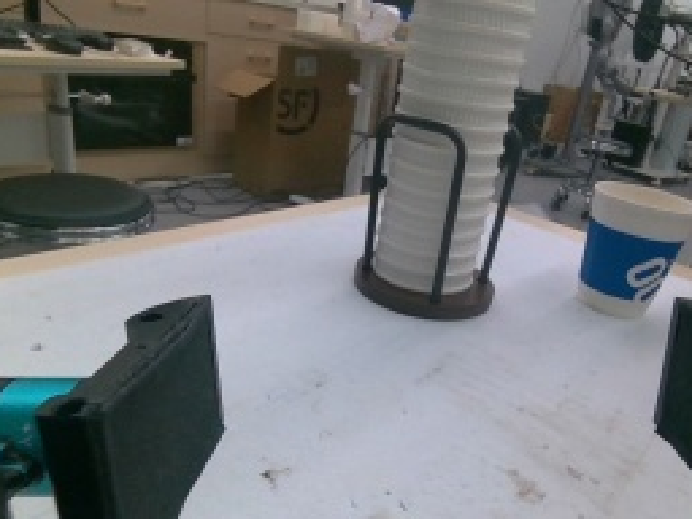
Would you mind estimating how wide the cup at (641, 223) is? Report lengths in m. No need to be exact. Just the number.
0.06
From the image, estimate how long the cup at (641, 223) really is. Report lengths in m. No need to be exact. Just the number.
0.10
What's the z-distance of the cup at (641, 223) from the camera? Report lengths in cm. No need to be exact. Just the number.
42
